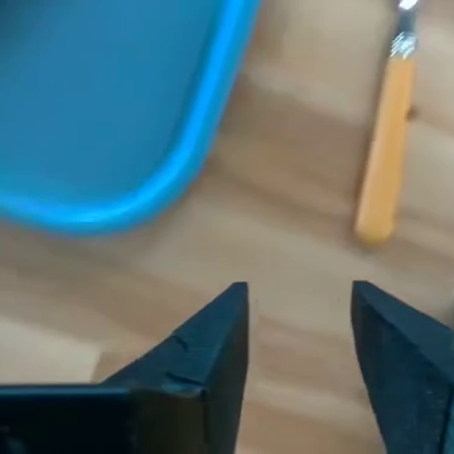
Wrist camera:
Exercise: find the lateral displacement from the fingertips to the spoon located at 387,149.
2.1 inches right
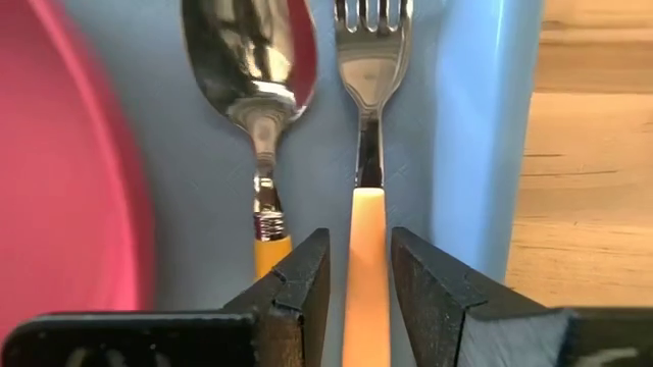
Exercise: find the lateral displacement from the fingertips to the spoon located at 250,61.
1.4 inches left
